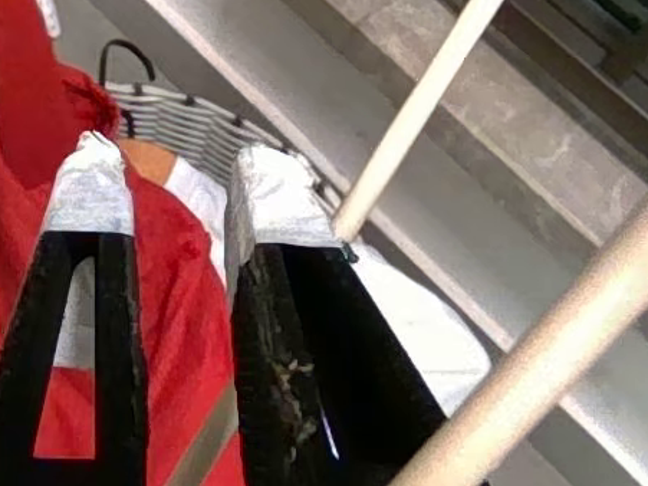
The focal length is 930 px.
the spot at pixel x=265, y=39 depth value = 96.7 centimeters
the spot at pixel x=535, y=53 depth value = 86.4 centimeters
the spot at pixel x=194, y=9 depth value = 101.3 centimeters
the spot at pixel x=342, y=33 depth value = 86.8 centimeters
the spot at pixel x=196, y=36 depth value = 102.6 centimeters
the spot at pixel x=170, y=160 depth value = 63.3 centimeters
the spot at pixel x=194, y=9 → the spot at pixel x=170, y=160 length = 42.9 centimeters
